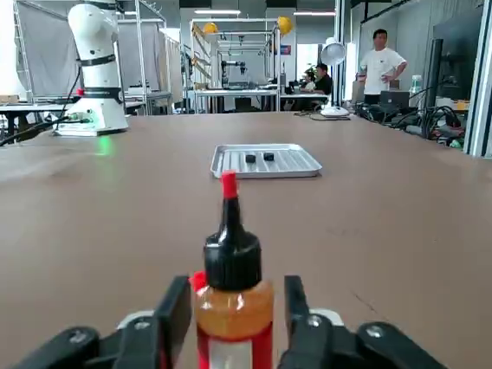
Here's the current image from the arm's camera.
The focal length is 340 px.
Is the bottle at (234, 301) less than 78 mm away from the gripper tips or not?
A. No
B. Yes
B. Yes
